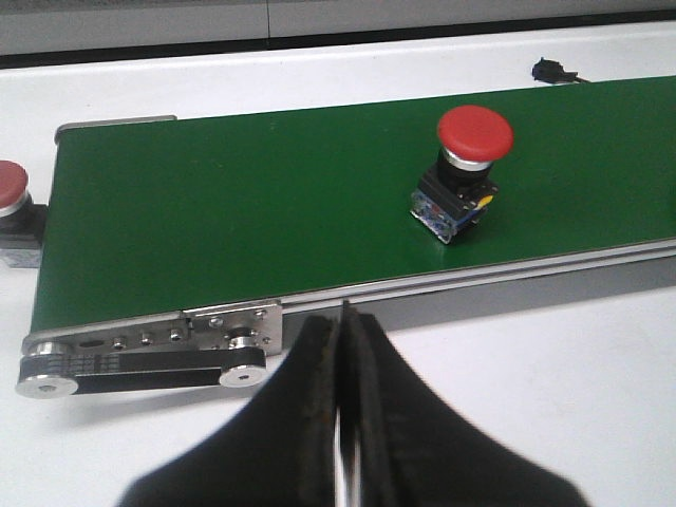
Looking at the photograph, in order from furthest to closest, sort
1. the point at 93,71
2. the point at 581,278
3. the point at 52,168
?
the point at 93,71 → the point at 52,168 → the point at 581,278

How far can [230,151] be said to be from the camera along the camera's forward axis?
349 mm

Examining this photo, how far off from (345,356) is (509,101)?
0.332 m

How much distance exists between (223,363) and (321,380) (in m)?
0.212

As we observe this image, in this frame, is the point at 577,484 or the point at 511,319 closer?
the point at 577,484

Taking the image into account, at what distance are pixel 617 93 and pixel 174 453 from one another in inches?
15.96

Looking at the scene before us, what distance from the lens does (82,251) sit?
0.978 ft

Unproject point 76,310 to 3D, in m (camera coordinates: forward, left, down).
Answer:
(0.276, 0.139, 0.042)

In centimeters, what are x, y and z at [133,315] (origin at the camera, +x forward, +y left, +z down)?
(27.5, 10.9, 4.5)

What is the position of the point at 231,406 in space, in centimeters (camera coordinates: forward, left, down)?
(32.0, 6.6, 10.8)

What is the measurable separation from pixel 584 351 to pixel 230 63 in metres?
0.398

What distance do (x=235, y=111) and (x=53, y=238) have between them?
8.44 inches

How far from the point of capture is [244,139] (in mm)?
356

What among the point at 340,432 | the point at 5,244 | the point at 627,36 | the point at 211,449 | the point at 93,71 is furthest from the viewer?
the point at 627,36

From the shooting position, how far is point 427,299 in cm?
37.0

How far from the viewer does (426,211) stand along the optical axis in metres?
0.310

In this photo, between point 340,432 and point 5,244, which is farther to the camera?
point 5,244

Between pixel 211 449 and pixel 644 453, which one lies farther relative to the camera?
pixel 644 453

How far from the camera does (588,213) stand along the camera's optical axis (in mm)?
333

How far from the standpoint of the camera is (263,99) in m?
0.482

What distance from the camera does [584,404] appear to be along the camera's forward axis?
33.1 cm

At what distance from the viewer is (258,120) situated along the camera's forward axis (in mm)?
368

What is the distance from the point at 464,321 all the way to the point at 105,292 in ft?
0.754
